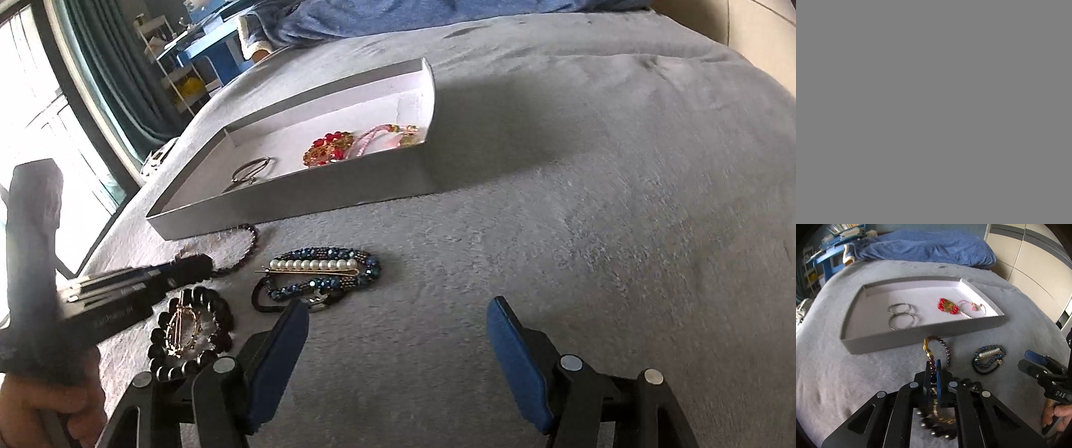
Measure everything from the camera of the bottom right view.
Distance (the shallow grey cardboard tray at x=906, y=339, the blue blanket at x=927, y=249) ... 86cm
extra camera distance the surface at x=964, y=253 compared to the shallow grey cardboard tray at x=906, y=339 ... 54cm
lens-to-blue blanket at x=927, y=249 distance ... 63cm
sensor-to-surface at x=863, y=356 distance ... 13cm
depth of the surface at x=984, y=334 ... 19cm
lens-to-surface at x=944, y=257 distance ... 69cm
